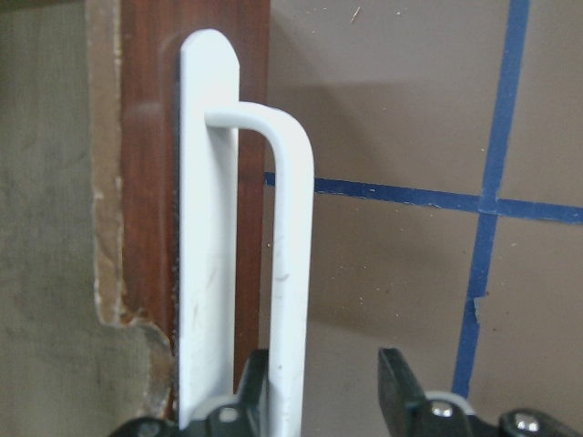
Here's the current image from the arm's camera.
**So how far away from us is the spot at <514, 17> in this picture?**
I'd say 0.225 meters.

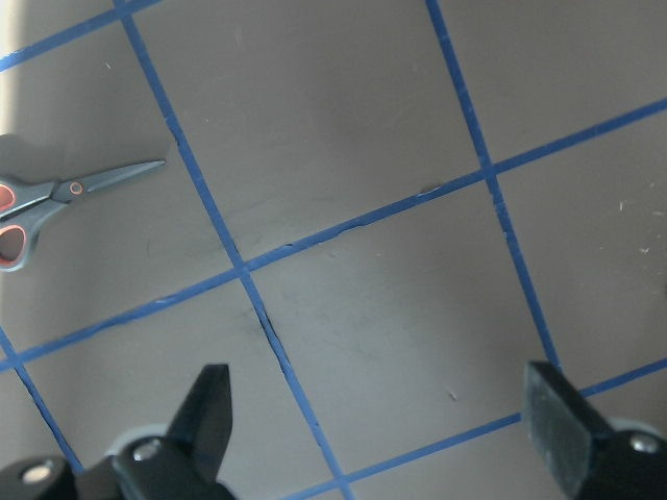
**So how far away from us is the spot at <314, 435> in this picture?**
I'd say 0.480 meters.

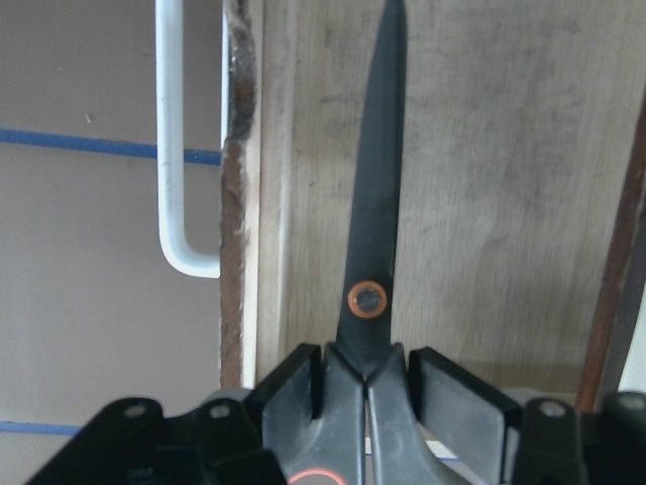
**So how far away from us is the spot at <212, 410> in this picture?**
I'd say 0.102 meters.

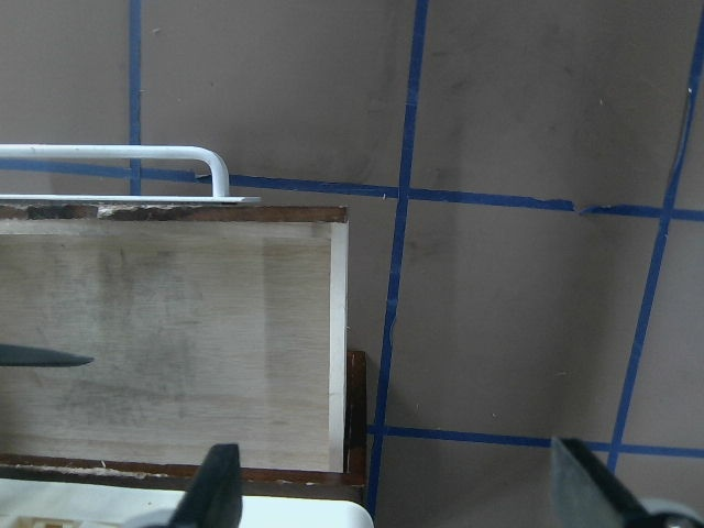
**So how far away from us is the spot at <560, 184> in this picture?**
I'd say 0.450 meters.

